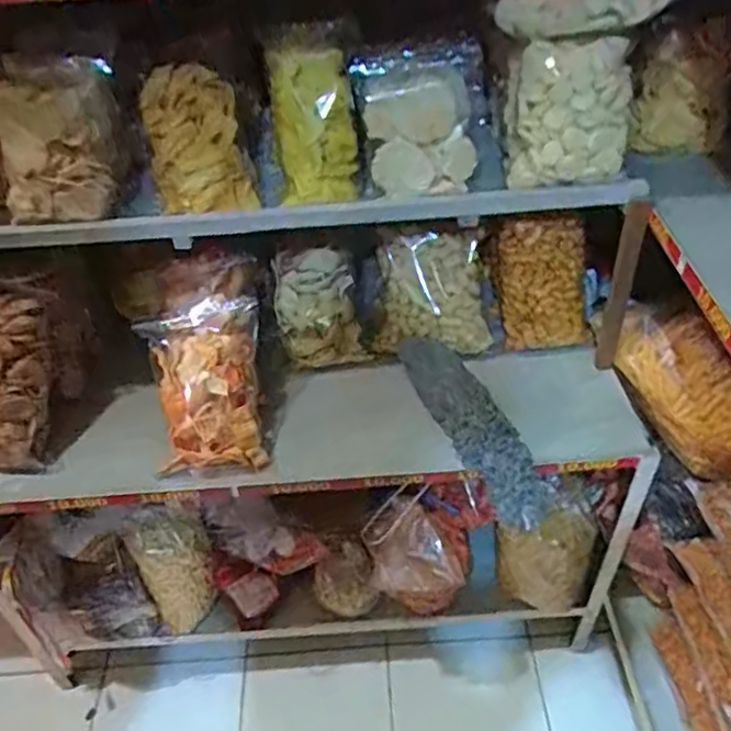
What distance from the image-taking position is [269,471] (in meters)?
1.072

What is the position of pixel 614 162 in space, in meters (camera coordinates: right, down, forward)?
(0.338, -0.275, 0.962)

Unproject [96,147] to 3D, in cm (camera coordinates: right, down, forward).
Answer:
(-32.9, -26.6, 86.3)

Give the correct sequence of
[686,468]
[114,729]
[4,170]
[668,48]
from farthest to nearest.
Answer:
[114,729] → [686,468] → [668,48] → [4,170]

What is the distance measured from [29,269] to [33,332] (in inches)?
3.64

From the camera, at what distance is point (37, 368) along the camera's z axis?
1.032 metres

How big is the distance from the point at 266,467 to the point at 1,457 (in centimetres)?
40.6

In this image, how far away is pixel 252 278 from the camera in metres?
1.193

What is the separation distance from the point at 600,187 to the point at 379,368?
1.512 feet

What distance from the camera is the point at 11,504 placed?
3.445 ft

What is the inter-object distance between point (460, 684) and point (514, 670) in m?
0.119

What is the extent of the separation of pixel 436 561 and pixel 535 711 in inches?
17.10

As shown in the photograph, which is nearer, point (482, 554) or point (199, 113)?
point (199, 113)

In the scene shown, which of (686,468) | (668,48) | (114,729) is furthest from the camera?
(114,729)

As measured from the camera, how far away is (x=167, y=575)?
4.258 feet

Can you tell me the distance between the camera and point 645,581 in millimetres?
1218

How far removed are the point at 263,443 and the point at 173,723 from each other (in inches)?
27.99

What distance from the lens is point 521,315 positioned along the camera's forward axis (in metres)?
1.192

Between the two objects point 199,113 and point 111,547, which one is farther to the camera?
point 111,547

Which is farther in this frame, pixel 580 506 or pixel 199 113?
pixel 580 506

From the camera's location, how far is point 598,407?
45.05 inches

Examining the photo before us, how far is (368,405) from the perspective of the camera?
116.4cm

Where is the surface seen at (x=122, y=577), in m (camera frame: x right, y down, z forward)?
(-0.445, 0.389, 1.294)
